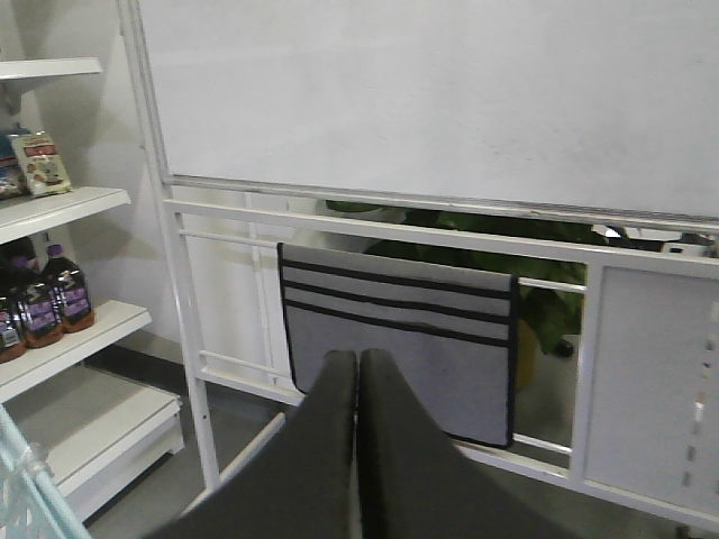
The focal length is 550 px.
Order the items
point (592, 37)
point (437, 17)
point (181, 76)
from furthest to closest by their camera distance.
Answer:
point (181, 76) > point (437, 17) > point (592, 37)

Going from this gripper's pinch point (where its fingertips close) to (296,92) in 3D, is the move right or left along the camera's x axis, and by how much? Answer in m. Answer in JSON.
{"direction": "left", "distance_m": 0.096}

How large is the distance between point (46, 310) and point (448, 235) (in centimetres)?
93.4

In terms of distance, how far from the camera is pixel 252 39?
0.83 meters

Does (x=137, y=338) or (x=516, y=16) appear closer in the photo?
(x=516, y=16)

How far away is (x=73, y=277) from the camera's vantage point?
1267 mm

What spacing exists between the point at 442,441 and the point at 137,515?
4.467ft

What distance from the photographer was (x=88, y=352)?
125.7 cm

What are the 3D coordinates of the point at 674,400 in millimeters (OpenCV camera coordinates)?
(409, 193, 730)

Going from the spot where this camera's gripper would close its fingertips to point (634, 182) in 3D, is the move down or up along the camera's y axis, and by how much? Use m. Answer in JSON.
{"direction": "up", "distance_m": 0.115}

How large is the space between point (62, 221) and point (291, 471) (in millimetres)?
1289

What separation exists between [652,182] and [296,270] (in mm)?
550

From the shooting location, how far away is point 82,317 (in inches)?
51.02

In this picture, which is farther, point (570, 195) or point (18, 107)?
point (18, 107)

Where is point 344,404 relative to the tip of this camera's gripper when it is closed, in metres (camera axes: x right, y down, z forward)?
(-0.003, -0.005, -0.029)

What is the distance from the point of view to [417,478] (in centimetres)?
7.1

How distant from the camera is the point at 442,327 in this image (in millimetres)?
852

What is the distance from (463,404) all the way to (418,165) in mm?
382

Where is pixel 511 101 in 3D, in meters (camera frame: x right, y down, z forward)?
(0.191, -0.191, 0.704)

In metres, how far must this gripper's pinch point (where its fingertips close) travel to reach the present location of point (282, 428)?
0.04

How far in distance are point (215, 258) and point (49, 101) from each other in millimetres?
713

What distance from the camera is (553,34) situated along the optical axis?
2.157ft

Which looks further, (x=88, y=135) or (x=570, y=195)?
(x=88, y=135)

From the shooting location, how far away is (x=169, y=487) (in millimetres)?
1305

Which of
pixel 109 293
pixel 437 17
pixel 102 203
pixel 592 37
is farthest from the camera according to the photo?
pixel 109 293

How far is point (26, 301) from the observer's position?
1195 millimetres

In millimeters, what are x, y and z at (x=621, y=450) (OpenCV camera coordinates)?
(366, 278, 785)
